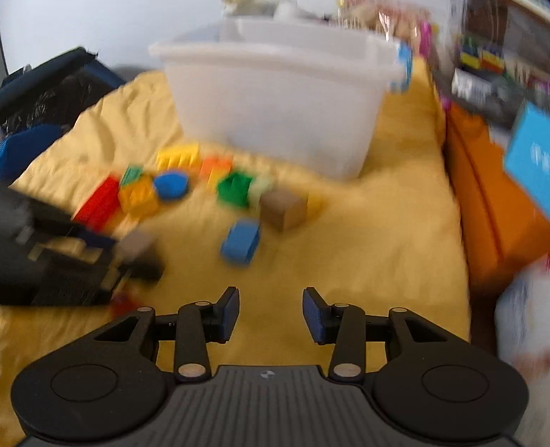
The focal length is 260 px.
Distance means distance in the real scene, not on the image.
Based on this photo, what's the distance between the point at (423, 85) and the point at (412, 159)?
15.2 cm
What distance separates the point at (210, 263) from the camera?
19.9 cm
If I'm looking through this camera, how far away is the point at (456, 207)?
23.3 cm
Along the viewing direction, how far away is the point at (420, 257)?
19.7 cm
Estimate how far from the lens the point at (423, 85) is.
32.2 cm
